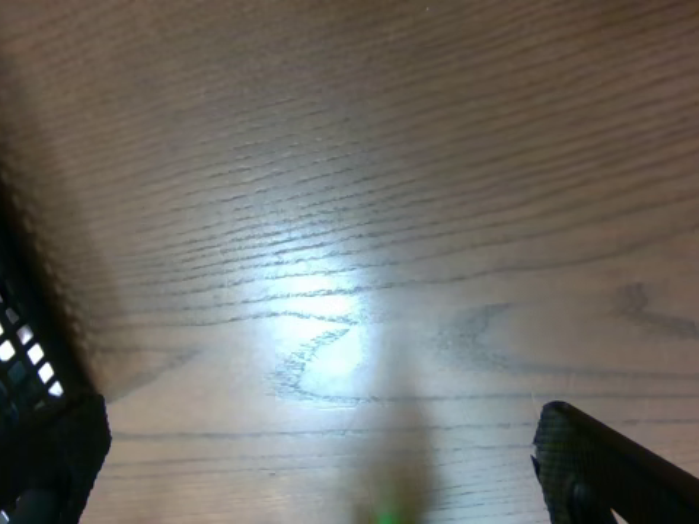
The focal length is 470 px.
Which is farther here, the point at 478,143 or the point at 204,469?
the point at 204,469

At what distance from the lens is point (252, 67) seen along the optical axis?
0.19 meters

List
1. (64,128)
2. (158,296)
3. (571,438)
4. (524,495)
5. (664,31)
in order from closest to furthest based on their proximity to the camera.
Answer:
(571,438) < (664,31) < (64,128) < (158,296) < (524,495)

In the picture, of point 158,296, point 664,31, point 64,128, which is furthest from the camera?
point 158,296

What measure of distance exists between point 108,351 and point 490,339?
0.20 m

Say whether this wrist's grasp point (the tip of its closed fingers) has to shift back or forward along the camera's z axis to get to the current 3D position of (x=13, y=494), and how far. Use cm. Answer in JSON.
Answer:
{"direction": "back", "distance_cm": 3.0}

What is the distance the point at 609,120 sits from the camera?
18.9 cm

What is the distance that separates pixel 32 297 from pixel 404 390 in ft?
0.66

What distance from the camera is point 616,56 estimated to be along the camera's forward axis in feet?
0.59

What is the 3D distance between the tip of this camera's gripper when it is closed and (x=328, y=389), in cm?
16.6

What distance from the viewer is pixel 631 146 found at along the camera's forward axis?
0.631ft

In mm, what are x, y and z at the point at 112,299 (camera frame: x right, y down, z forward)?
(-125, 20, 242)

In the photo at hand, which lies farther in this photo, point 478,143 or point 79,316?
point 79,316

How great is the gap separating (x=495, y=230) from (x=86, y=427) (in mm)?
175

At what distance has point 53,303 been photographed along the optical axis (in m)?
0.24

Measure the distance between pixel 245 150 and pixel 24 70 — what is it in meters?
0.10

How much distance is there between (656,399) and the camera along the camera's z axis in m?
0.24

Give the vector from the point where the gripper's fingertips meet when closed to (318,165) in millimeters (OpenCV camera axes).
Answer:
(-7, -76, 109)

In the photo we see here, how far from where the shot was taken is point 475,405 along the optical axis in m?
0.25

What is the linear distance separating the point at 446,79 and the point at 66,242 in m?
0.20

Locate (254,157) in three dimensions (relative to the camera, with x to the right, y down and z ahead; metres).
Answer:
(-0.042, -0.046, 0.204)

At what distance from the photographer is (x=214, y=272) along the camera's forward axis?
0.756 feet

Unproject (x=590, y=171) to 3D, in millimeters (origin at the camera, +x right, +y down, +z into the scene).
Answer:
(97, -37, 198)

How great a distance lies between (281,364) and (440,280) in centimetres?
9.5

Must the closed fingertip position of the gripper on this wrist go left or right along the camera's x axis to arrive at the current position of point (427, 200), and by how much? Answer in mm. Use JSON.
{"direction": "right", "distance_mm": 40}

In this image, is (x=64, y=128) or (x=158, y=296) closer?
(x=64, y=128)

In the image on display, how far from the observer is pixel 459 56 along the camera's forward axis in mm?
182
